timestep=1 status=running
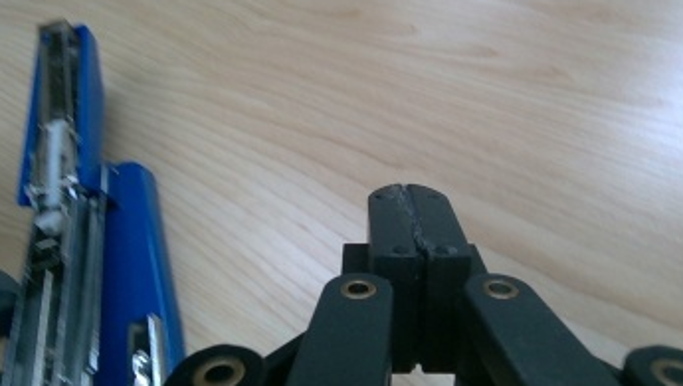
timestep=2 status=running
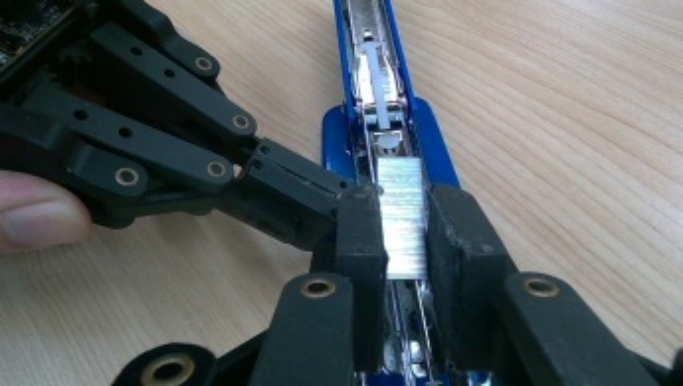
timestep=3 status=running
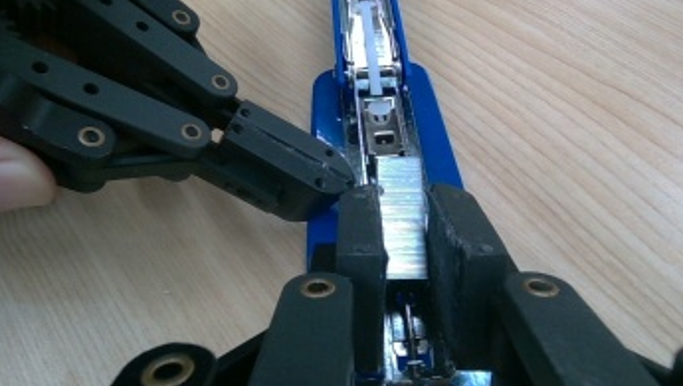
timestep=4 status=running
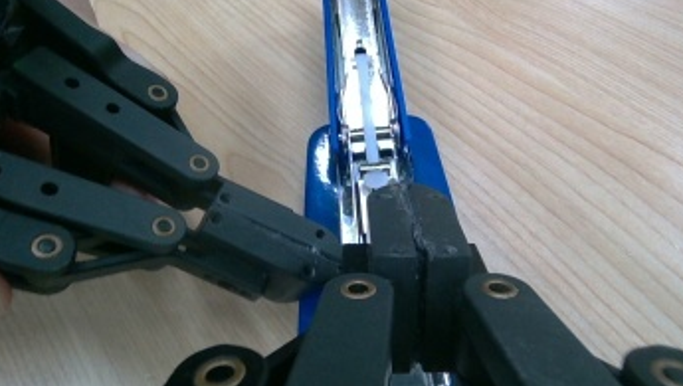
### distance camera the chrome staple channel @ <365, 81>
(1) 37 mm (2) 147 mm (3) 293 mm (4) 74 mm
2

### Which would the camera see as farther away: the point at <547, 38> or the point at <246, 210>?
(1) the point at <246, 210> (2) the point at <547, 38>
2

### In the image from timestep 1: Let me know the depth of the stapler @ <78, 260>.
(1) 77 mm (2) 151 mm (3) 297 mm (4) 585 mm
2

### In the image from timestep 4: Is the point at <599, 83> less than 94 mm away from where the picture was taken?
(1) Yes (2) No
2

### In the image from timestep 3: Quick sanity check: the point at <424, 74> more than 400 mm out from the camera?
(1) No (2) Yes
1

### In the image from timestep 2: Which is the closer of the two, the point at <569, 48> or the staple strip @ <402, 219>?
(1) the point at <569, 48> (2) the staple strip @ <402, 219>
2

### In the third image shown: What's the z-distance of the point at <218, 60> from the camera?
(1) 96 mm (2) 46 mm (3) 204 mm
3

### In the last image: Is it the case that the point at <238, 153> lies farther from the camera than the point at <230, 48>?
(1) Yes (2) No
2

